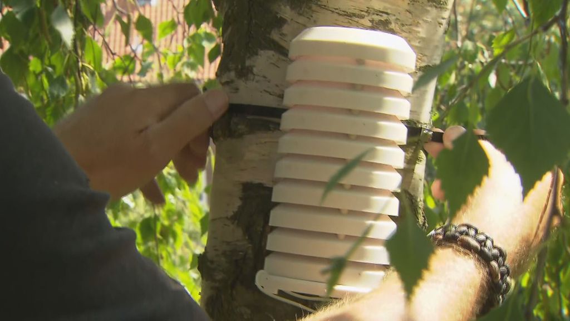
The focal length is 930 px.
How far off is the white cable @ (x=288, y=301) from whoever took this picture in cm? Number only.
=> 87.2
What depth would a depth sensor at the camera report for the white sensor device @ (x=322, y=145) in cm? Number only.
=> 82.1
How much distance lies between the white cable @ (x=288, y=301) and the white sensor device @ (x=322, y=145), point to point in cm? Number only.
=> 15.6
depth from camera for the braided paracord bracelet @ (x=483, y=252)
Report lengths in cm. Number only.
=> 81.1
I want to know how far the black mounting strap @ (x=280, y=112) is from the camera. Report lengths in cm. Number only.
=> 90.8
